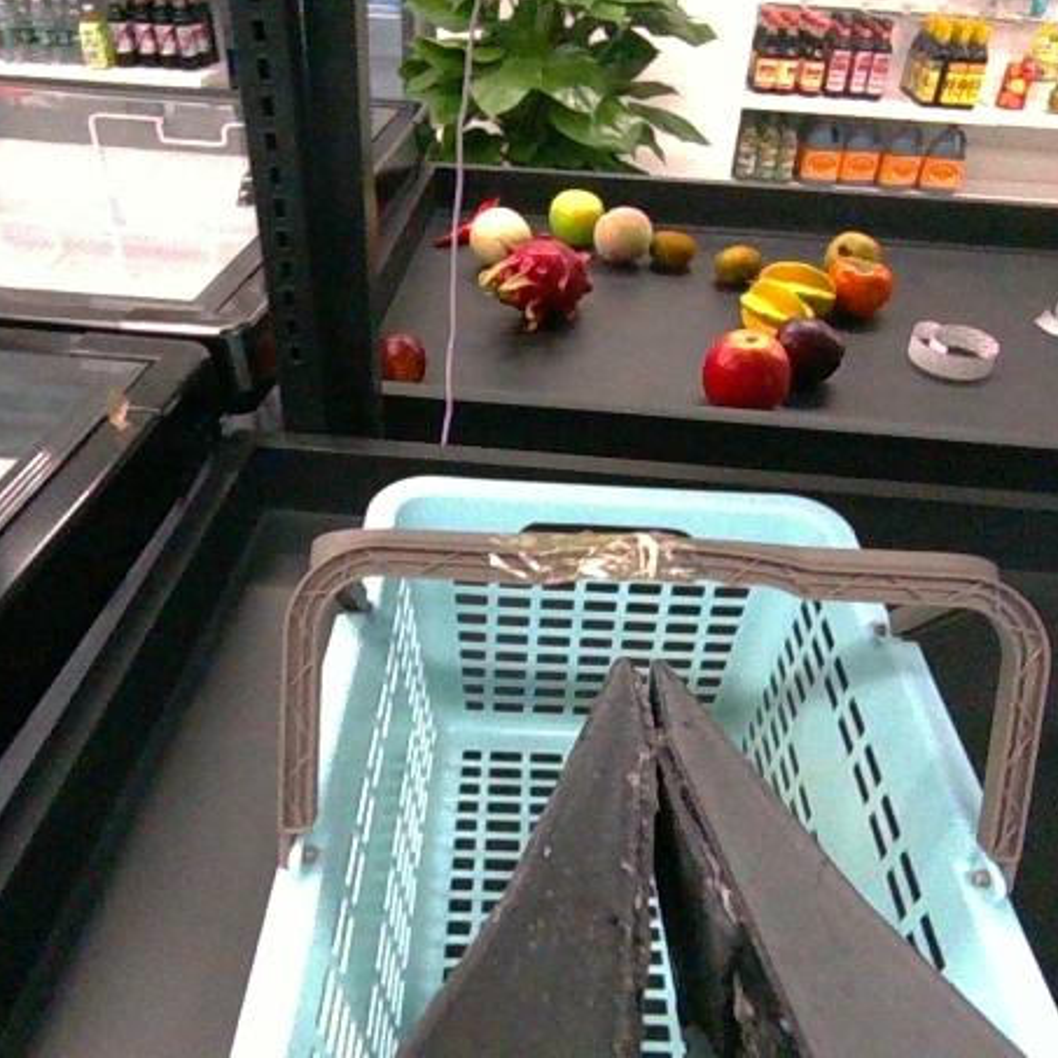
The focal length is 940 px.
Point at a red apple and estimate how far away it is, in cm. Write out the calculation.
Pixel: (748, 367)
Endpoints: (704, 369), (790, 369)
Size in pixels = 790 − 704 = 86 px
Actual size ≈ 9.5 cm
Distance = focal length × actual size / size in pixels = 940 × 9.5 / 86 = 103.8 cm
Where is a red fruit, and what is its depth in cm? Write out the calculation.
Pixel: (540, 281)
Endpoints: (515, 250), (575, 310)
Size in pixels = √((575 − 515)² + (310 − 250)²) = 85 px
Actual size ≈ 10.7 cm
Distance = focal length × actual size / size in pixels = 940 × 10.7 / 85 = 118.3 cm
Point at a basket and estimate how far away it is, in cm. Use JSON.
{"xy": [461, 683], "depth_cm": 66.4}
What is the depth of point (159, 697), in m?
0.664
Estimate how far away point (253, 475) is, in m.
0.843
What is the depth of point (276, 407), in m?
0.898
